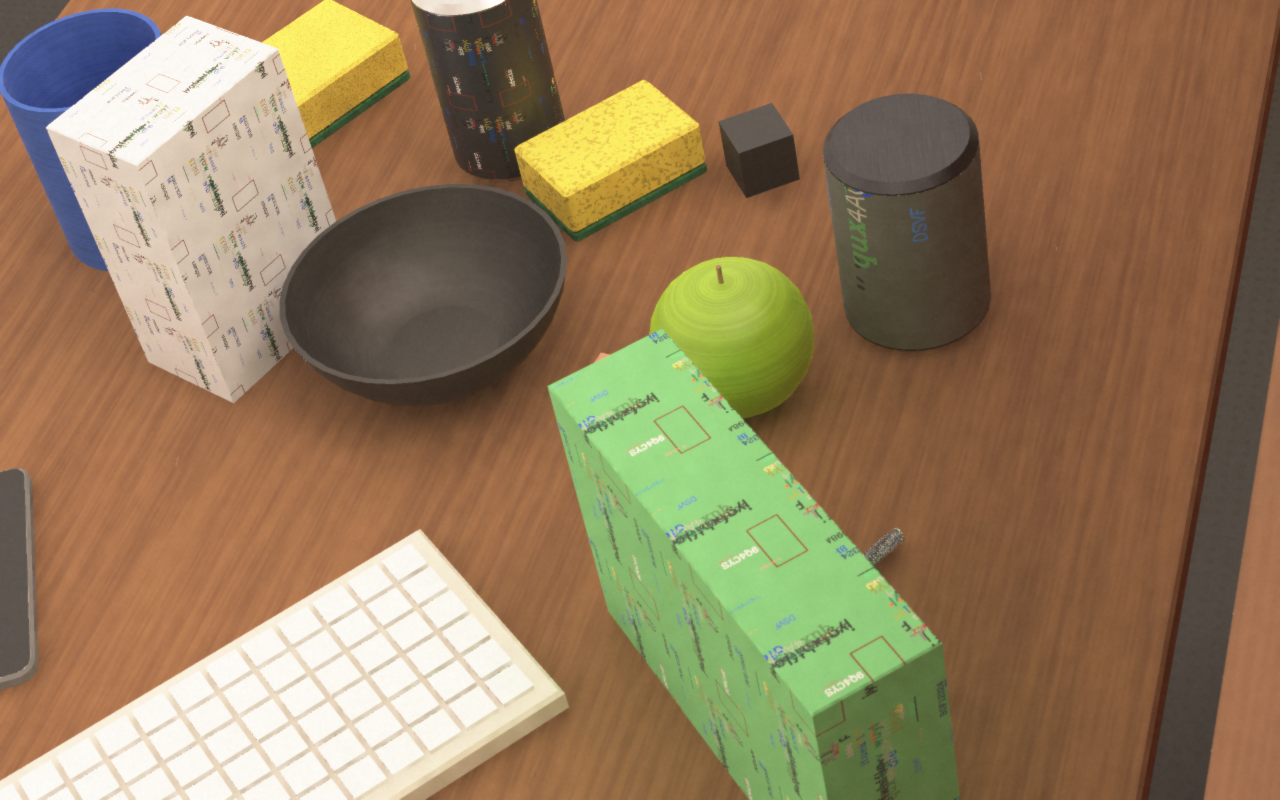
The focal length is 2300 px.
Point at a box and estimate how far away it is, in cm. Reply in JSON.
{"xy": [198, 198], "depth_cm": 112.7}
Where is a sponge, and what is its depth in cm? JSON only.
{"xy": [611, 160], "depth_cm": 123.5}
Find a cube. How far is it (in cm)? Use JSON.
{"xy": [759, 150], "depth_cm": 123.0}
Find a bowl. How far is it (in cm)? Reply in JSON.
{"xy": [426, 293], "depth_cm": 122.7}
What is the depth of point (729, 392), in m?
1.090
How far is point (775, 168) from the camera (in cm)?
124.2
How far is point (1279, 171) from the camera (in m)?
2.589
